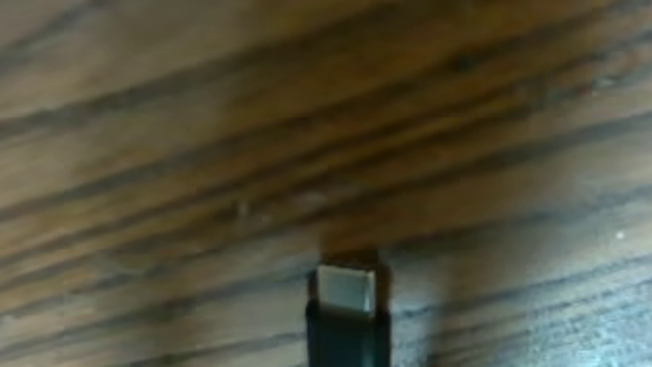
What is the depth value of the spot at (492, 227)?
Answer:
Around 9.0 cm.
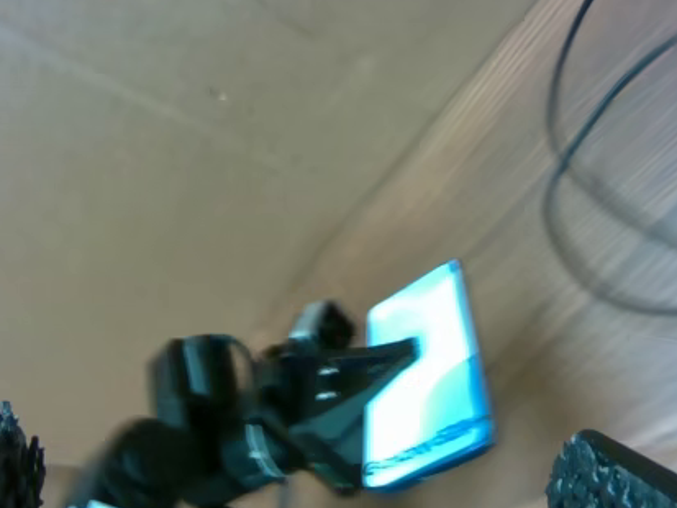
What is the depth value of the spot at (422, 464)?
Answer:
Around 27.2 cm.
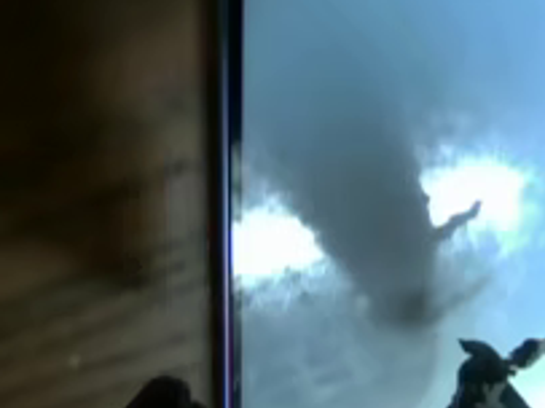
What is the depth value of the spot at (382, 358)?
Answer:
Around 11.8 cm.
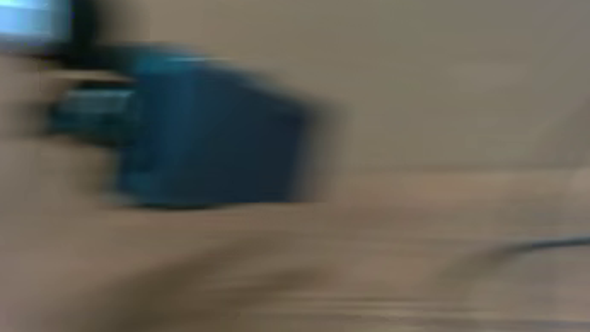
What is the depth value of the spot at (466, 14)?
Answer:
Around 58.3 cm.
